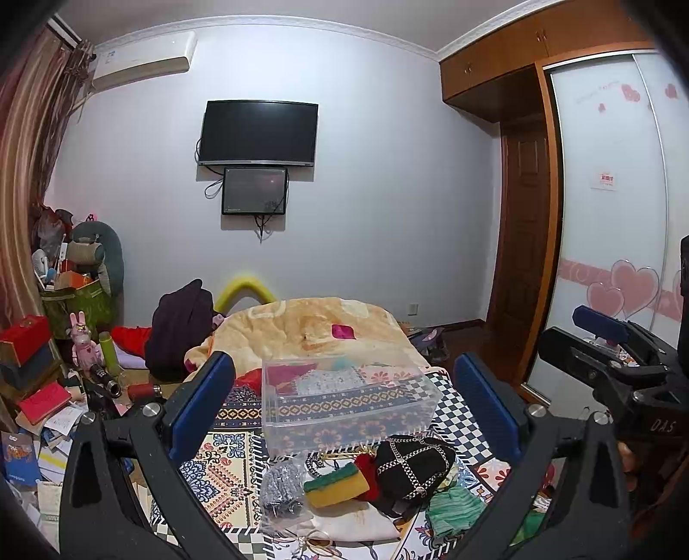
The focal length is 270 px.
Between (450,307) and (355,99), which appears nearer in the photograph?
(355,99)

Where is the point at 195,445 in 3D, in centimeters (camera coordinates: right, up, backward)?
(-5.2, -5.7, -6.7)

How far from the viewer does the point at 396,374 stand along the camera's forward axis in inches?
19.21

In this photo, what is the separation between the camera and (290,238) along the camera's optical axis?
5.444 ft

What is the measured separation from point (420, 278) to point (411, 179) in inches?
30.32

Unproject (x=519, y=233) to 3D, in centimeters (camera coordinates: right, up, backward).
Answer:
(149.9, 38.7, -190.2)

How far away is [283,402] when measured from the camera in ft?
1.37

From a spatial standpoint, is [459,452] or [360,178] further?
[360,178]

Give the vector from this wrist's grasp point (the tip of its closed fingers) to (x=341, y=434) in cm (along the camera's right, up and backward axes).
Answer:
(-0.5, -17.3, -18.0)

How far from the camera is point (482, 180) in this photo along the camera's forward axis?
6.754 ft

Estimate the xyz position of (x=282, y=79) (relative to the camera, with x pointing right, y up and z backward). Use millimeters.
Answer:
(-425, 1341, -1376)

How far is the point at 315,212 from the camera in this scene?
1.67 metres

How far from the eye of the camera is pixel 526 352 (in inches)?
48.57

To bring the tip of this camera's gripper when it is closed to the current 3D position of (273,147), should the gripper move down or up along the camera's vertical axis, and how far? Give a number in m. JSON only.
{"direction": "up", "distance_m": 0.825}

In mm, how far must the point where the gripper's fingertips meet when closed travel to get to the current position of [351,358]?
347

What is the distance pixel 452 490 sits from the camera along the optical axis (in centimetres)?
21.6

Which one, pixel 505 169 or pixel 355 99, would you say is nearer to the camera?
pixel 355 99

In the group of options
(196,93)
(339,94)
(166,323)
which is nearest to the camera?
(166,323)

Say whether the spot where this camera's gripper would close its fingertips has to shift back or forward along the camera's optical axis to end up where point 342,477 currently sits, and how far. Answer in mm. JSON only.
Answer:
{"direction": "forward", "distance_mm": 81}

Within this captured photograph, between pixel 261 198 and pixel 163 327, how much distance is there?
966mm

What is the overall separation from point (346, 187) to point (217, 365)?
1.73 m

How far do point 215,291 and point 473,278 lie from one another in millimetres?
2135

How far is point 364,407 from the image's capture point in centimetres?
41.6

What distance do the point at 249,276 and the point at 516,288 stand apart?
2.13 meters

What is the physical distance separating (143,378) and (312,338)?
0.70 m

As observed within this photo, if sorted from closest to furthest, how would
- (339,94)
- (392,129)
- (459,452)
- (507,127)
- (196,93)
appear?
(459,452)
(196,93)
(339,94)
(392,129)
(507,127)

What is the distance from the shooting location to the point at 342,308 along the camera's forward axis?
1.03 m
